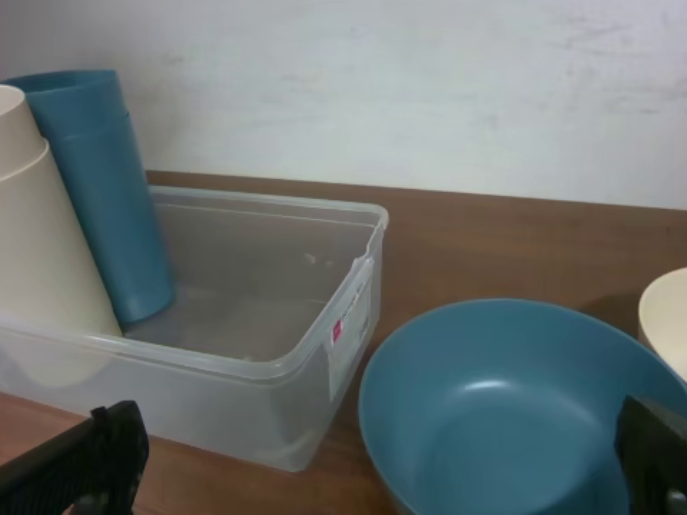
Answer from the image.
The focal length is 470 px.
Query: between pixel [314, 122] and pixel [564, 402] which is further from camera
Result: pixel [314, 122]
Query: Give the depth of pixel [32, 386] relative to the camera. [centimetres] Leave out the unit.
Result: 33.4
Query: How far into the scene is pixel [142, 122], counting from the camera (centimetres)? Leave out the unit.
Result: 74.9
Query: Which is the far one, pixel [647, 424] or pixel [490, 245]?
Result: pixel [490, 245]
